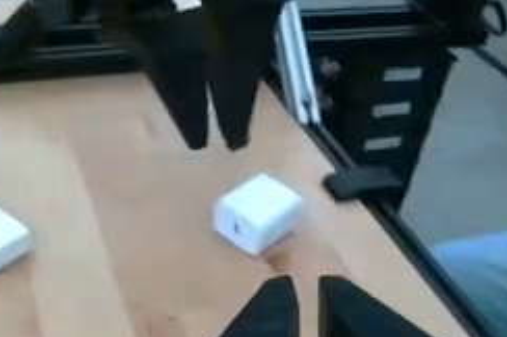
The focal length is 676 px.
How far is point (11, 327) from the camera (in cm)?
35.3
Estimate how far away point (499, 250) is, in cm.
78.0
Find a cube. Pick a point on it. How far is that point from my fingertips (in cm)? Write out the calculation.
Where the fingertips would meet: at (302, 298), depth ≈ 11.0 cm
Cube: at (260, 215), depth ≈ 41.1 cm
Ahead = object depth - fingertip depth = 41.1 - 11.0 = 30.1 cm
Right of the fingertips ≈ 0.3 cm
Down from the fingertips ≈ 0.2 cm
Distance = √(ahead² + right² + down²) = √(30.1² + 0.3² + 0.2²) = 30.1 cm
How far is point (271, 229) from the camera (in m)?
0.413
